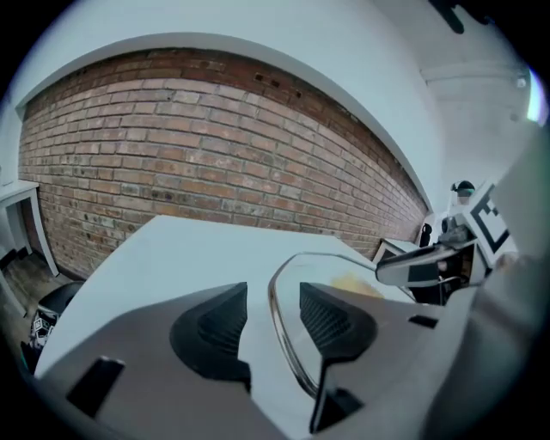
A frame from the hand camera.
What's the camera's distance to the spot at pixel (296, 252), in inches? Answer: around 17 inches
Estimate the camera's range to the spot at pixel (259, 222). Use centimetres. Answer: around 64 centimetres
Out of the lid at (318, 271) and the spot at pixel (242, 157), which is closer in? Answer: the lid at (318, 271)
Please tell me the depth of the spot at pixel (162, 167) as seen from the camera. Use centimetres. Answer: around 42 centimetres
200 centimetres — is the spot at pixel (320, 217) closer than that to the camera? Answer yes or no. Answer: yes
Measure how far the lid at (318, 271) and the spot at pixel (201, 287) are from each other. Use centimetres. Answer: around 29 centimetres
